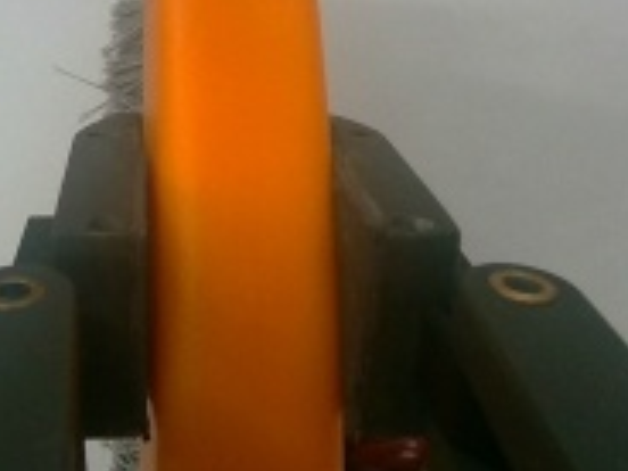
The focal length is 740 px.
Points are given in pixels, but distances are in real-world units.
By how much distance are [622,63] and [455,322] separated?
12.5 centimetres

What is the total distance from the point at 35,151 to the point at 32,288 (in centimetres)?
14.5

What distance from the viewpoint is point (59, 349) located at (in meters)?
0.06

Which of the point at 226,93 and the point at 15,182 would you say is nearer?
the point at 226,93

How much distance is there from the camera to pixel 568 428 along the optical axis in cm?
6.1

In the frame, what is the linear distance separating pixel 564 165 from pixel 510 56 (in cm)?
3.0

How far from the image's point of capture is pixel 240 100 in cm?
7.5

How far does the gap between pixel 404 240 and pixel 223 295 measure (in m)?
0.02

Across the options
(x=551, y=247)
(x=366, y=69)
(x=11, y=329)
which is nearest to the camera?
(x=11, y=329)

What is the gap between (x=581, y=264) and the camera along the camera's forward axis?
0.17 m

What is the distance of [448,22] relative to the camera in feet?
0.63

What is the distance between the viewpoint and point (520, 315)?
7.5 cm

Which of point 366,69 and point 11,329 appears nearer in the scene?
point 11,329

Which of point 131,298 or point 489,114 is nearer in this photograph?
point 131,298

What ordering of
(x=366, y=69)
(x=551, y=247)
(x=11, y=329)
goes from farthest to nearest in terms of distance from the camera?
1. (x=366, y=69)
2. (x=551, y=247)
3. (x=11, y=329)

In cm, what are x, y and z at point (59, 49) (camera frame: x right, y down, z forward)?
(-7.7, -5.7, 21.4)

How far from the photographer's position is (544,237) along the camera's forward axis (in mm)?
171

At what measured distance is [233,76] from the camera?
0.07m

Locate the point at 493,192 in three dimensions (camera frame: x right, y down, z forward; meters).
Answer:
(0.039, -0.010, 0.176)

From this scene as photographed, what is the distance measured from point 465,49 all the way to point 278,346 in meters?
0.13

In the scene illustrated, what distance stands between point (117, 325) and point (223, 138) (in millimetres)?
23

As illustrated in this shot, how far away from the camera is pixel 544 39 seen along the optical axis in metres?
0.19

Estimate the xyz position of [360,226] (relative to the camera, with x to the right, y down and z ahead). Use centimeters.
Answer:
(0.5, -0.1, 8.3)
